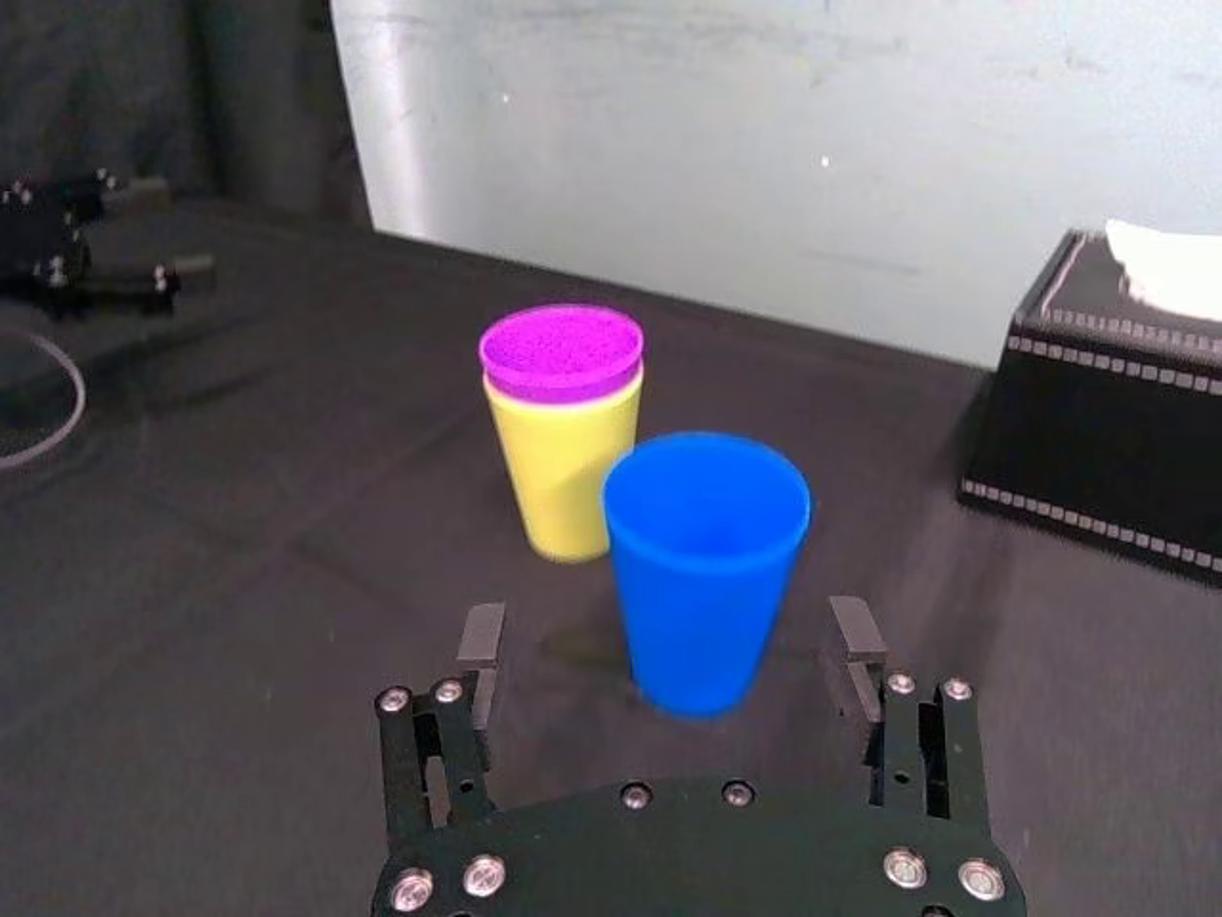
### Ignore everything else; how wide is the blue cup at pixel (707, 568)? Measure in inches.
2.1 inches

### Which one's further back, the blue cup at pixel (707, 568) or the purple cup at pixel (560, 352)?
the purple cup

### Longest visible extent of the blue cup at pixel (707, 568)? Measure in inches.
3.7 inches

